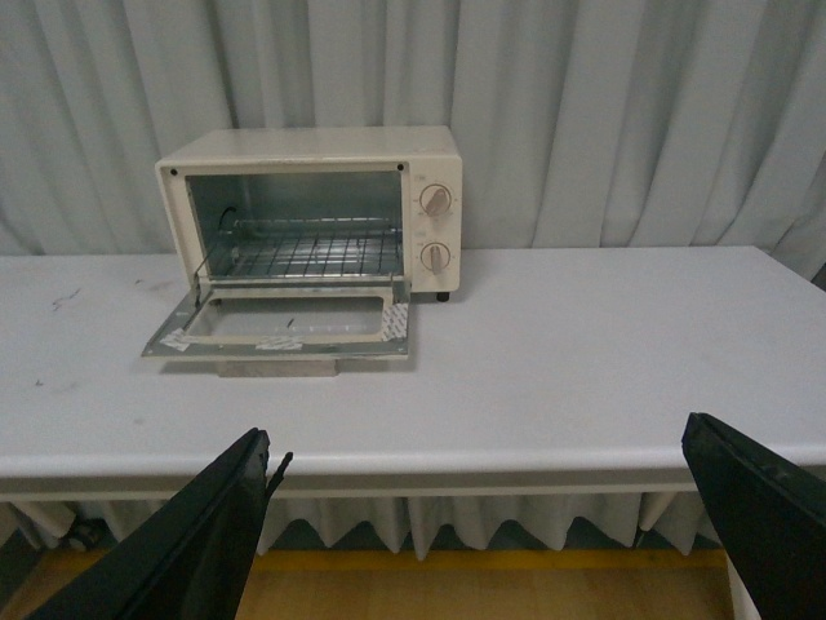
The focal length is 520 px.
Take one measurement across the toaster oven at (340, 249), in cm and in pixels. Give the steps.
Real span ≈ 34.8 cm
Opposite edges: (178, 252), (460, 248)
Span in the image = √((460 - 178)² + (252 - 248)²) = 282 px
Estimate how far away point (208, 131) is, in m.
0.729
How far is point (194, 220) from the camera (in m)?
0.622
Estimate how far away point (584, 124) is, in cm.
72.3
